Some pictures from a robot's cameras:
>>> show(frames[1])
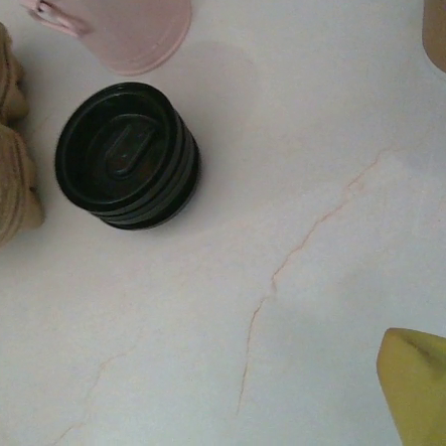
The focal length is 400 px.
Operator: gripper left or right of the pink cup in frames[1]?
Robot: right
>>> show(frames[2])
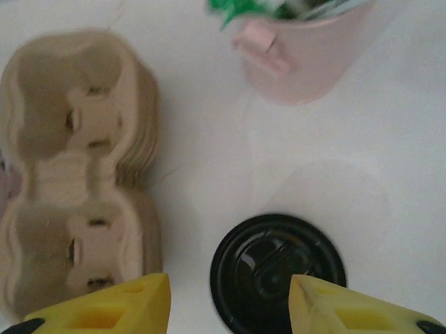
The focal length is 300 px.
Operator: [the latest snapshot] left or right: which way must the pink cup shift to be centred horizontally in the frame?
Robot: left
